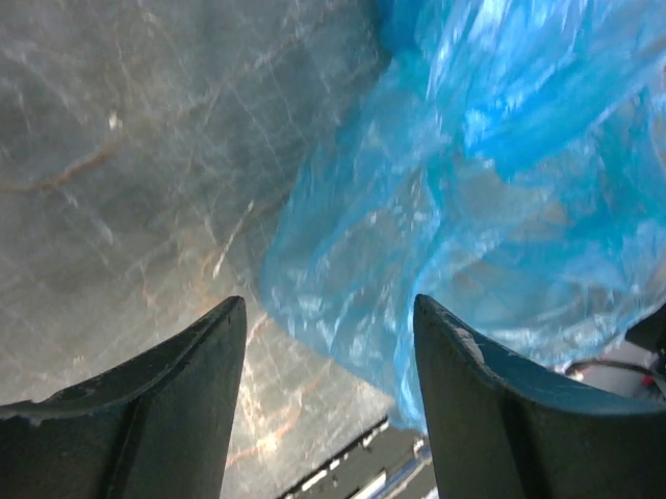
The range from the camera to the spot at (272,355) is 20.8 cm.
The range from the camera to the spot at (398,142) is 16.9 cm.
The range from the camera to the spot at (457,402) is 9.6 cm.
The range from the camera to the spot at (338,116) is 18.4 cm.
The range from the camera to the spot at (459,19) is 15.2 cm.
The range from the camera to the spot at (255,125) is 16.4 cm.
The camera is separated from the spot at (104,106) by 13.2 cm.
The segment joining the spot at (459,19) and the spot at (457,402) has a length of 12.6 cm.
